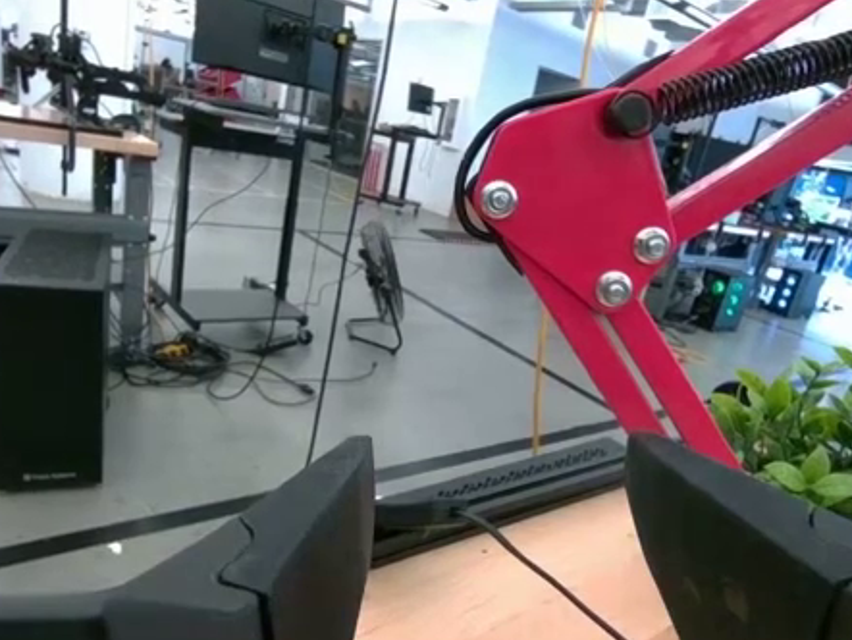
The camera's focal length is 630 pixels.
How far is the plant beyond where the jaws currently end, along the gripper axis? About 0.23 m, forward only.
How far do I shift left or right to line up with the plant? Something like 0.22 m right.
